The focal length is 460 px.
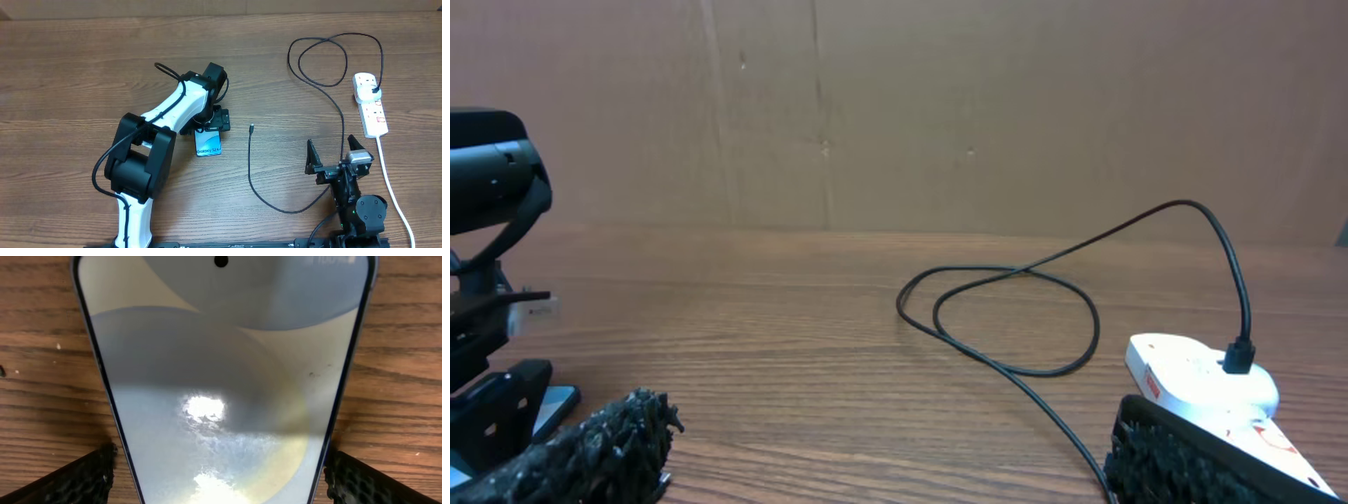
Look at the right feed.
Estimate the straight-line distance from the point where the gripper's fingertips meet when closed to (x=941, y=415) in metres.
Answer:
0.26

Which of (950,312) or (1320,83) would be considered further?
(1320,83)

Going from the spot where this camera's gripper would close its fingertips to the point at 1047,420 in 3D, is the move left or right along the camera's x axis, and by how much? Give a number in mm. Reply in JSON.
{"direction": "right", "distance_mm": 110}

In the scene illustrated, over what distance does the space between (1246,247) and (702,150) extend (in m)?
0.72

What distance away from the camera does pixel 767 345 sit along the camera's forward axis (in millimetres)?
412

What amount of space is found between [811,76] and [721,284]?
27.8 cm

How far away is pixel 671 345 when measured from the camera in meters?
0.41

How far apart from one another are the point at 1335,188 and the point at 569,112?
996 mm

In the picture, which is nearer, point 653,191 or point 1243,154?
point 1243,154

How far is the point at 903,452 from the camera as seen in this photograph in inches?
12.02

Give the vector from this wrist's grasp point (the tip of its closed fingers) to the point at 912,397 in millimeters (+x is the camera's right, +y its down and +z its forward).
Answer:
(14, 79, 256)

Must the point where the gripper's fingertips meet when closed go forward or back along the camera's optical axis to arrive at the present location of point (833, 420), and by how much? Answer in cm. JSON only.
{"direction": "forward", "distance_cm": 23.7}

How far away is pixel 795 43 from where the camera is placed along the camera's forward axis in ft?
1.83

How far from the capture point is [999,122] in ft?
1.85

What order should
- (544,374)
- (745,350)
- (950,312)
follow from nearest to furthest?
(544,374) < (745,350) < (950,312)

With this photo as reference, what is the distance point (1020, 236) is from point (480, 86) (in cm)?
77.5

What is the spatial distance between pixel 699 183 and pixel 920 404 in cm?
47.6

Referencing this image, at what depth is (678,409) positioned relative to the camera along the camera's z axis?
0.34m

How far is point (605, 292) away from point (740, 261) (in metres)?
0.15

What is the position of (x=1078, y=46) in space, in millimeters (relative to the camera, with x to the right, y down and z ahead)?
(211, -234, 519)

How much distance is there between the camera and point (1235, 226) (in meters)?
0.58

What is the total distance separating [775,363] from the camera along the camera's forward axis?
0.39 m

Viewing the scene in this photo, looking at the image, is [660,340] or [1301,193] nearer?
[660,340]

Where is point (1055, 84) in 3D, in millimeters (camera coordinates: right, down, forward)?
(191, -197, 539)

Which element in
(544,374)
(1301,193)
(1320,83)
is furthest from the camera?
(1301,193)

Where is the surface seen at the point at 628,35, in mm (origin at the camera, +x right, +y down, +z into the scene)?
(-340, -275, 577)

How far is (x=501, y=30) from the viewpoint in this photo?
0.59 meters
